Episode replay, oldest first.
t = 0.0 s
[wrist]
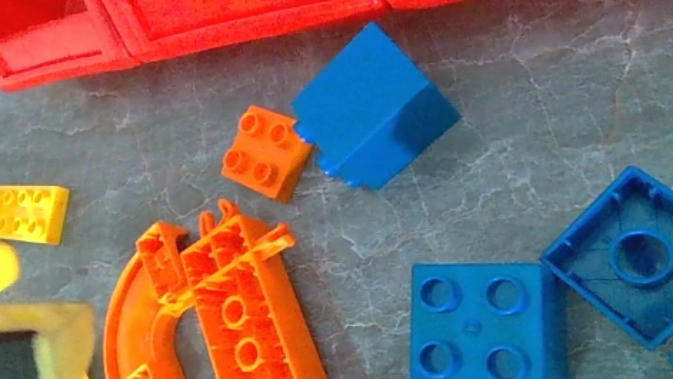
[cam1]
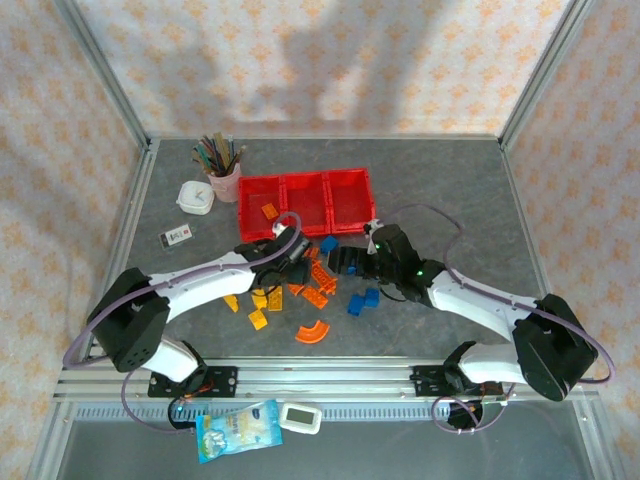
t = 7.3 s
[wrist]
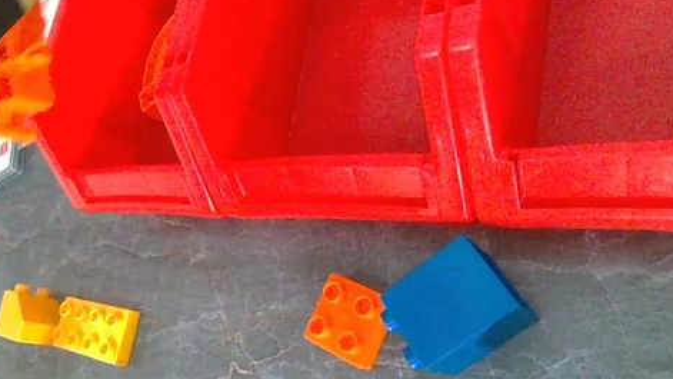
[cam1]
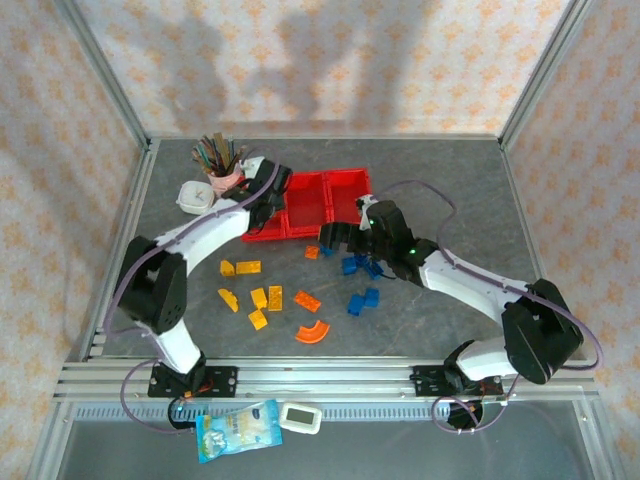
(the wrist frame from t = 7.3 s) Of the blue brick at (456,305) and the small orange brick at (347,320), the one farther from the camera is the small orange brick.
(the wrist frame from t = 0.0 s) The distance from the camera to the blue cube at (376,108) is 17 cm.
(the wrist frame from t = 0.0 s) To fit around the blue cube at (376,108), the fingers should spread 4 cm.
